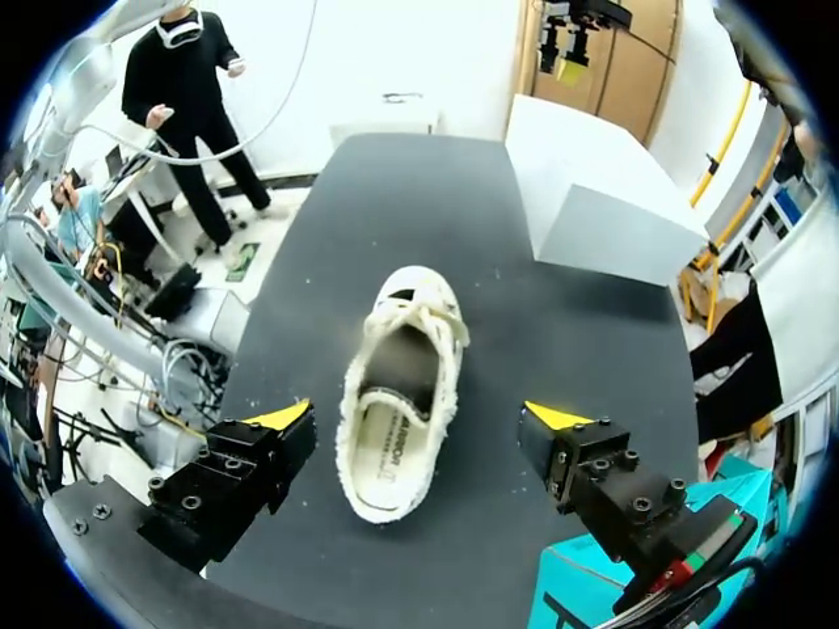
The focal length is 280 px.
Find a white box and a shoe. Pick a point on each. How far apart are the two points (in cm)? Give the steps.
White box: pixel (607, 212), depth ≈ 27.1 cm
Shoe: pixel (400, 387), depth ≈ 20.8 cm
Offset in the image plane ≈ 30.7 cm
Depth offset = 27.1 - 20.8 = 6.3 cm
Straight-line distance = √(offset in the image plane² + depth offset²) = √(30.7² + 6.3²) = 31.3 cm
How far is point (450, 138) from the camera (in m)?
0.56
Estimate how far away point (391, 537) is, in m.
0.20
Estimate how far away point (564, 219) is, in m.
0.30
